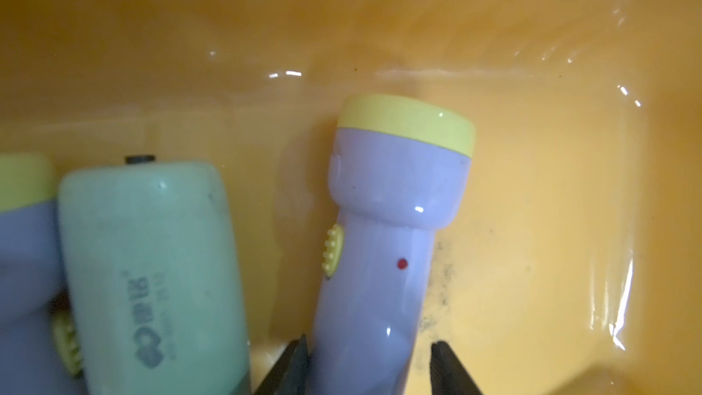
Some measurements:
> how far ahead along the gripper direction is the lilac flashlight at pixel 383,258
About 7 mm.
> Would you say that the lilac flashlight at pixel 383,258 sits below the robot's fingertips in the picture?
Nope.
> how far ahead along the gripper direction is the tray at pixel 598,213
About 96 mm.
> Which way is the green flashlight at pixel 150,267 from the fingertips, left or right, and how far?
Left by 49 mm.
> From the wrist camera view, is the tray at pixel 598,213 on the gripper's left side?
Nope.
